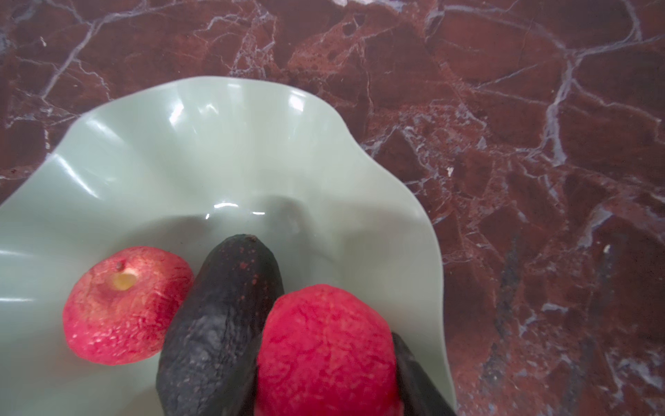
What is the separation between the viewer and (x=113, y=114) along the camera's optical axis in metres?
0.12

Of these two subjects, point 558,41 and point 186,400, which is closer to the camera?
point 186,400

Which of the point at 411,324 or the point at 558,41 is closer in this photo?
the point at 411,324

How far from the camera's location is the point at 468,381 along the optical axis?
141 millimetres

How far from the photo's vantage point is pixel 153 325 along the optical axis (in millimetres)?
116

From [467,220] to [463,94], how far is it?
0.09 m

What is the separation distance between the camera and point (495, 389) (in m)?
0.14

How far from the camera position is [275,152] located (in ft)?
0.43

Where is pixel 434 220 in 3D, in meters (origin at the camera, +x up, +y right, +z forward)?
(-0.007, 0.075, 0.159)

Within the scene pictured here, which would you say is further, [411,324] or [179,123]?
[179,123]

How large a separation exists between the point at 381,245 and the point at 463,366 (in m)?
0.10

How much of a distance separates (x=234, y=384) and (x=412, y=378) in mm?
51

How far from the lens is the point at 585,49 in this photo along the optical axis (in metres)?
0.17

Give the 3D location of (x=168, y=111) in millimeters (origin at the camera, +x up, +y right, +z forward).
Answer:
(48, -83, 124)

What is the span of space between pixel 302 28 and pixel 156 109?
0.444ft

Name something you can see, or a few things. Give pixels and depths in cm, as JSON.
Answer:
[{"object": "avocado", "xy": [219, 324], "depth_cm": 10.4}, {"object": "red apple", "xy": [324, 338], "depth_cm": 7.3}, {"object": "fruit bowl", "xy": [201, 144], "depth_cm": 13.5}]

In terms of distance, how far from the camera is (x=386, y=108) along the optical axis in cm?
17.6

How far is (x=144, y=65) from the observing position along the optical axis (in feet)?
0.67
